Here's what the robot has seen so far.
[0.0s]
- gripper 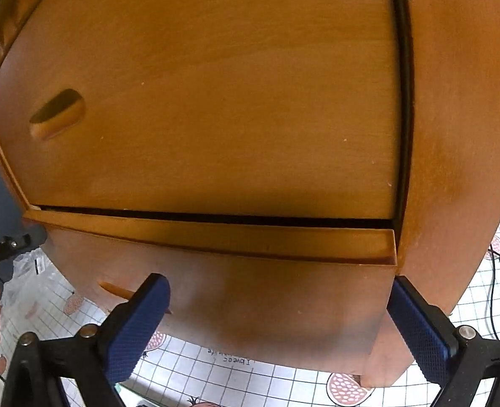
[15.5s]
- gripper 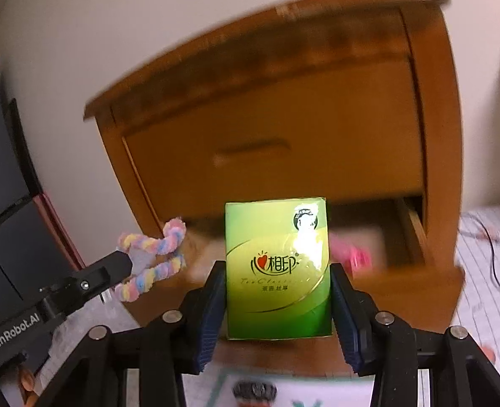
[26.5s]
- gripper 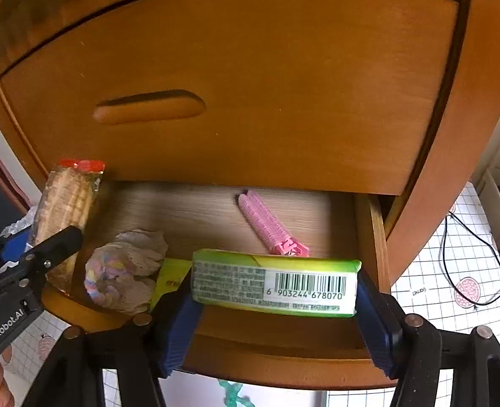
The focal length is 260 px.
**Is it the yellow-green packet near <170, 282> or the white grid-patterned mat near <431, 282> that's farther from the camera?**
white grid-patterned mat

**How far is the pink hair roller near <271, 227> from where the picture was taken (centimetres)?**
27.6

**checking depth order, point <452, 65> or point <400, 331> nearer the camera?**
point <400, 331>

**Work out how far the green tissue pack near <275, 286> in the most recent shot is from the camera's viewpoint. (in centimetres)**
8.9

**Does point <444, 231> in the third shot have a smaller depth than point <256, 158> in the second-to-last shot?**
no

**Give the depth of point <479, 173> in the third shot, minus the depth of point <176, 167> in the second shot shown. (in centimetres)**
18.7

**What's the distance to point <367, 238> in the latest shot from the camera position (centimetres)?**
22.7

